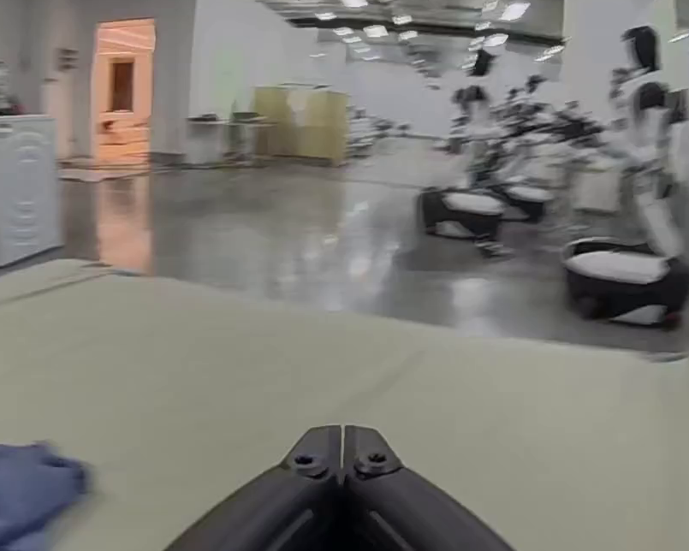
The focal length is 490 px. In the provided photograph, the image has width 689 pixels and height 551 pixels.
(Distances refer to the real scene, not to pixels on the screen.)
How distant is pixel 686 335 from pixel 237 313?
7.403 feet

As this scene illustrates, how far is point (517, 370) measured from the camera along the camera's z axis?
2.773ft

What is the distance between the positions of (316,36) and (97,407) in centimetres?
797.2

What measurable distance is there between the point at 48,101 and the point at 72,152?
0.964 metres

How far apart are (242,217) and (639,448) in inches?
153.07

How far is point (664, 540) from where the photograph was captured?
16.85 inches

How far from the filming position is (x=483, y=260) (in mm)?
3331

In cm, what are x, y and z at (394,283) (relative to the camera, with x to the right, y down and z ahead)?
(29.2, 4.9, 280.4)

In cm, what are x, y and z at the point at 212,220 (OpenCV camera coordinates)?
(-112.9, -46.1, 403.9)

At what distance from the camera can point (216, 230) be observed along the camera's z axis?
373.3 cm

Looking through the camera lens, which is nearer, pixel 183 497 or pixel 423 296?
pixel 183 497

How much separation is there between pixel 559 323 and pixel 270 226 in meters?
2.479

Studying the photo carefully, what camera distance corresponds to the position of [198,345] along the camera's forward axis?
848 mm

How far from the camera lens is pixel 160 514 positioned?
458 mm

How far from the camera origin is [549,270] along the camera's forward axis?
312.5 cm

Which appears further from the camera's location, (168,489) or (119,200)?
(119,200)

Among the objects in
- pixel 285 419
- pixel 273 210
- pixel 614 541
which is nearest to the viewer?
pixel 614 541

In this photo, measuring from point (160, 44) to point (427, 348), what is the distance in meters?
7.168

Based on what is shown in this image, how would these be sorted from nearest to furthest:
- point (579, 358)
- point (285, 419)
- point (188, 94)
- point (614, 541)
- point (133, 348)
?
point (614, 541) < point (285, 419) < point (133, 348) < point (579, 358) < point (188, 94)

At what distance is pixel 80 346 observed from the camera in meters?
0.790

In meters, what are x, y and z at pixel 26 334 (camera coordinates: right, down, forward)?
(-0.601, 0.125, 0.793)

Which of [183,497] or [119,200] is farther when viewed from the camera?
[119,200]

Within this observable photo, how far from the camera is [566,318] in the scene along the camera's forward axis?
2.321 m
